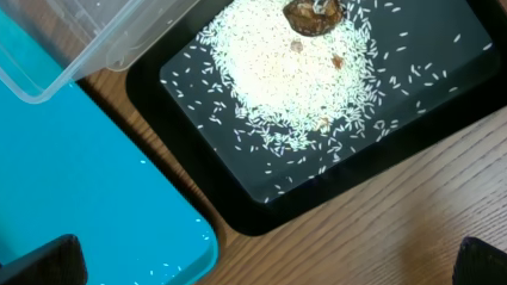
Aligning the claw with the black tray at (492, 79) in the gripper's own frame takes 16.6 centimetres to the right and 2.3 centimetres down.
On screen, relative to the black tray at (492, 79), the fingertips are lower.
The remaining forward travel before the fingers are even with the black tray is 20.1 centimetres.
